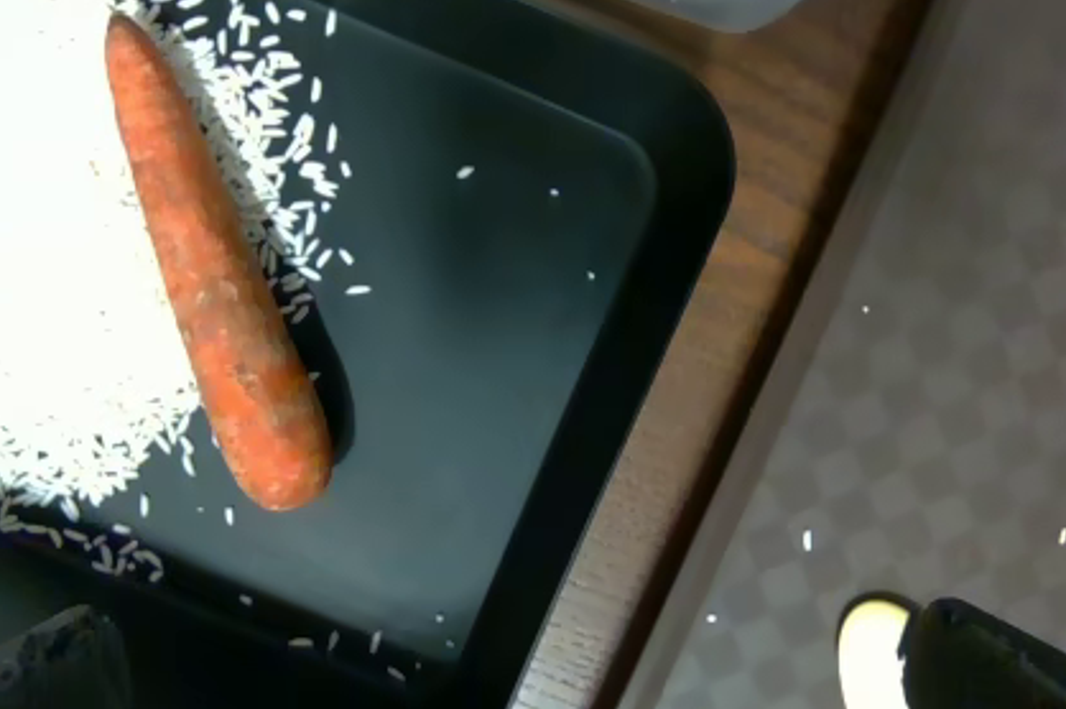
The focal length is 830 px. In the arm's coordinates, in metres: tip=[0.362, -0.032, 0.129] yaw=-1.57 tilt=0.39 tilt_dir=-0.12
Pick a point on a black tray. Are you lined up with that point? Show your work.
Black tray: pixel (488, 363)
Where the gripper would land: (481, 446)
Offset right in the image ≈ 0.002 m
Offset up in the image ≈ 0.023 m
Image right, in the arm's axes = (cos(yaw), sin(yaw)) = (cos(-1.57), sin(-1.57)) = (0.001, -1.000)
Image up, in the arm's axes = (-sin(yaw), cos(yaw)) = (1.000, 0.001)
Move = offset right * image right + offset up * image up = 0.002 * (0.001, -1.000) + 0.023 * (1.000, 0.001) = (0.023, -0.002) m
Goal = tip + move = (0.362, -0.032) + (0.023, -0.002) = (0.385, -0.034) m
Length of the move = sqrt(0.023^2 + (-0.002)^2) = 0.023 m
Lined up (within 0.02 m)? 0.023 >= 0.02, so no
